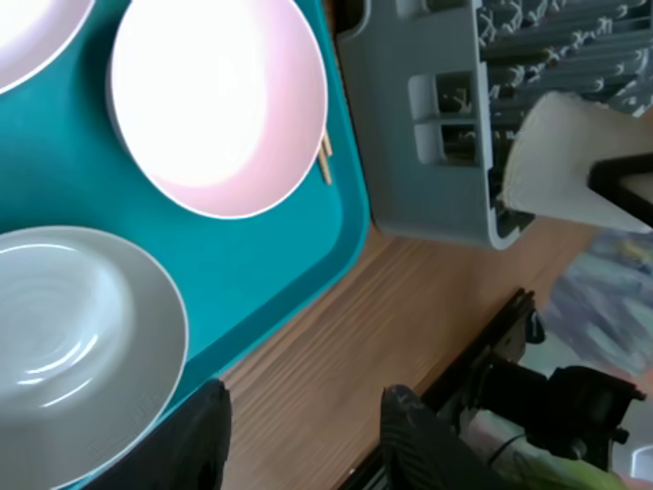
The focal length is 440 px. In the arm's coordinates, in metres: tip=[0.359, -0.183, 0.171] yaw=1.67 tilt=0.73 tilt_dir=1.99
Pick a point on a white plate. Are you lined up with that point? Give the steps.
White plate: pixel (29, 340)
Where the gripper would land if it went straight down: (89, 251)
Error right in the picture: about -0.030 m
Error up in the picture: about -0.042 m
Picture right, in the arm's axes = (cos(yaw), sin(yaw)) = (cos(1.67), sin(1.67)) = (-0.099, 0.995)
Picture up, in the arm's axes = (-sin(yaw), cos(yaw)) = (-0.995, -0.099)
Move = error right * picture right + error up * picture up = -0.030 * (-0.099, 0.995) + (-0.042) * (-0.995, -0.099) = (0.045, -0.026) m
New position = tip + move = (0.359, -0.183) + (0.045, -0.026) = (0.404, -0.209) m
Distance to move = sqrt(0.045^2 + (-0.026)^2) = 0.052 m
Lined up (within 0.02 m)? 0.052 >= 0.02, so no
